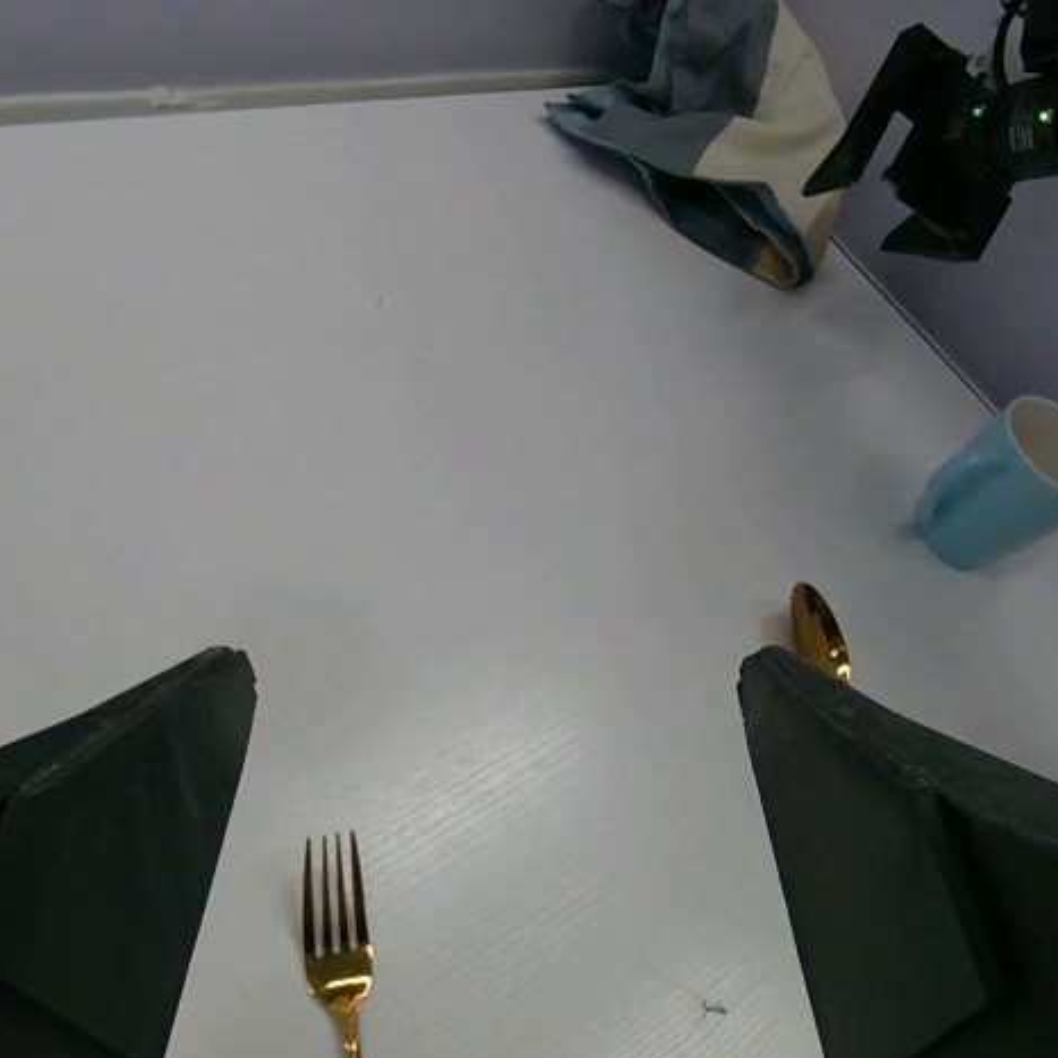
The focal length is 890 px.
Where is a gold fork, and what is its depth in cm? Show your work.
Position in the image: (334, 952)
Edge pixels: (304, 964), (370, 960)
Span in the image = sqrt((370 - 304)^2 + (964 - 960)^2) = 66 px
True span: about 2.6 cm
Depth = focal length * true span / span in the image = 890 * 2.6 / 66 = 35.1 cm
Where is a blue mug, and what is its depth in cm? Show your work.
Position in the image: (1036, 466)
Edge pixels: (969, 443), (1050, 533)
Span in the image = sqrt((1050 - 969)^2 + (533 - 443)^2) = 121 px
True span: about 7.4 cm
Depth = focal length * true span / span in the image = 890 * 7.4 / 121 = 54.4 cm
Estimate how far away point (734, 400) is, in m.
0.620
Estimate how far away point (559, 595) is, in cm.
47.9
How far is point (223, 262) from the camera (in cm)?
52.2
